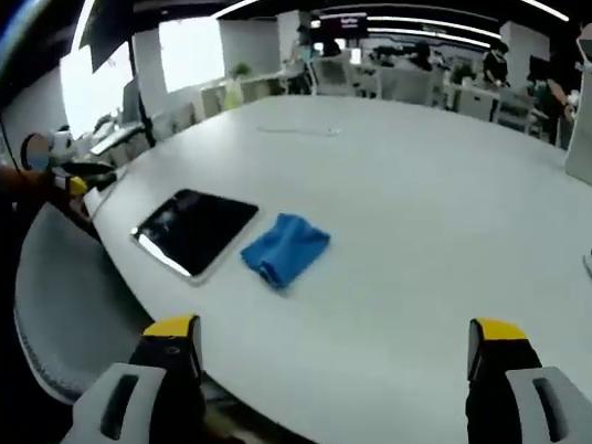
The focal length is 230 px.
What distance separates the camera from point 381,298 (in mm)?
222

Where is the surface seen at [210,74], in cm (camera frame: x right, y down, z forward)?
(-219.4, -352.4, 457.2)

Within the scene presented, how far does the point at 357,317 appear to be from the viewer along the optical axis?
8.28 inches

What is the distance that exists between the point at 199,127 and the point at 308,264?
3.024 ft

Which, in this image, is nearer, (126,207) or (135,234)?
(135,234)

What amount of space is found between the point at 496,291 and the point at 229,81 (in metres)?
5.126

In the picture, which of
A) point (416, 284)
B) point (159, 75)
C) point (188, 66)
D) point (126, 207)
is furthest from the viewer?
point (188, 66)

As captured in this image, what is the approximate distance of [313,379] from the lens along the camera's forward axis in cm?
17.0

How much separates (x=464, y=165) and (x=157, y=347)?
0.586m

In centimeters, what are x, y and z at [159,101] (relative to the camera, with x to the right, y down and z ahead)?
(-307.6, -257.3, 396.1)

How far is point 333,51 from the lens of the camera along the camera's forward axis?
192.6cm

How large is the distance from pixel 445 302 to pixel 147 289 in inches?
14.61

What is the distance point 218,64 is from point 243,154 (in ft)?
18.978

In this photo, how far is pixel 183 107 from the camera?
4453 mm

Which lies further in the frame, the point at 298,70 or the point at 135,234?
the point at 298,70

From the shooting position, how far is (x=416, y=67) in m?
1.498

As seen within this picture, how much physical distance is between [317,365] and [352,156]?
0.425m

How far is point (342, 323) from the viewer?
20.9cm

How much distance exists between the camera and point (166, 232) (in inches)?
13.83

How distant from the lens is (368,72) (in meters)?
2.294

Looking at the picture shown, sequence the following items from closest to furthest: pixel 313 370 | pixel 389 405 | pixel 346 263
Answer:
pixel 389 405
pixel 313 370
pixel 346 263

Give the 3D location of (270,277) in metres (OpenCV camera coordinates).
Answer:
(-0.029, 0.060, 0.246)

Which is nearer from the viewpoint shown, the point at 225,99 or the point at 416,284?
the point at 416,284
